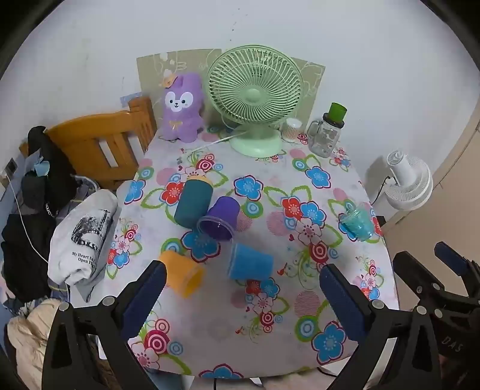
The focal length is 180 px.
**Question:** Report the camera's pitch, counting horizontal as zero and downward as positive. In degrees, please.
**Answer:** About 52°.

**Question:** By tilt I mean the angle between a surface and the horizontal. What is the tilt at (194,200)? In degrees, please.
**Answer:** About 8°.

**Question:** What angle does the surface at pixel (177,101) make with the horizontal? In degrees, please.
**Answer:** About 55°.

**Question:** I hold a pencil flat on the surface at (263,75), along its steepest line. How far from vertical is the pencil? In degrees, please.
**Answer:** About 6°.

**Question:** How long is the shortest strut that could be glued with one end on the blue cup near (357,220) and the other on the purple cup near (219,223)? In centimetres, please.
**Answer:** About 26.3 centimetres.

